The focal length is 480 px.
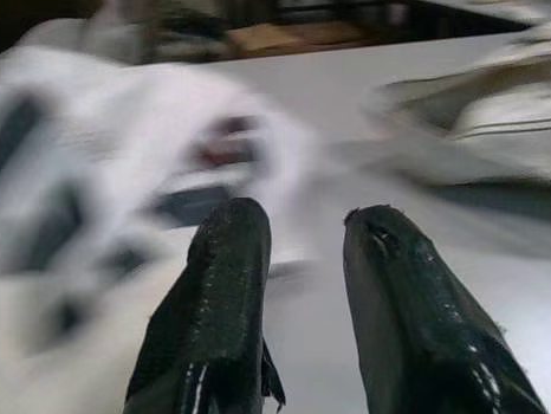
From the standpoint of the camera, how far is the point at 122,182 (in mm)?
278

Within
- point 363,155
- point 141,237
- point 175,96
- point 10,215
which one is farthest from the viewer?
point 363,155

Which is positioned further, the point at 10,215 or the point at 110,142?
the point at 110,142

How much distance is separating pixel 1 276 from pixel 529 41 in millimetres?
429

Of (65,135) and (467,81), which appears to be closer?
(65,135)

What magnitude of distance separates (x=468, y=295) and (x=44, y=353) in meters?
0.178

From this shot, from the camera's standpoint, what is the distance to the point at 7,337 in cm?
15.7

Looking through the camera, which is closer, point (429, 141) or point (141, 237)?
point (141, 237)

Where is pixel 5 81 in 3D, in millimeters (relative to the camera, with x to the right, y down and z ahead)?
(-138, -64, 242)

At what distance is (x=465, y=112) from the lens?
0.395 m

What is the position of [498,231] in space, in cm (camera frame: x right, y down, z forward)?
(15.4, 1.7, 33.6)

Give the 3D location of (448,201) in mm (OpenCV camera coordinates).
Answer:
(131, -4, 367)

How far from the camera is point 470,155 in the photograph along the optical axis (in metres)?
0.340

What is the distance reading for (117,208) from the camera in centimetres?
26.5

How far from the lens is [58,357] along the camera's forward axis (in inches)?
7.70

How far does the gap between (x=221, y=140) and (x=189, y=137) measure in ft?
0.069

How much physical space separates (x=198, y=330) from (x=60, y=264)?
0.176 m

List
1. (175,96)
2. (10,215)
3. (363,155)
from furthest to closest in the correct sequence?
1. (363,155)
2. (175,96)
3. (10,215)

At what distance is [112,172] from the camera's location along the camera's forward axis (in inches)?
11.05

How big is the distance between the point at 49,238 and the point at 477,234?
0.268 m

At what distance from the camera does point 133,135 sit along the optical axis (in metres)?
0.303

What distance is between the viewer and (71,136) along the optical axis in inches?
10.69

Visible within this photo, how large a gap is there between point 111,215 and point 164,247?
0.126ft
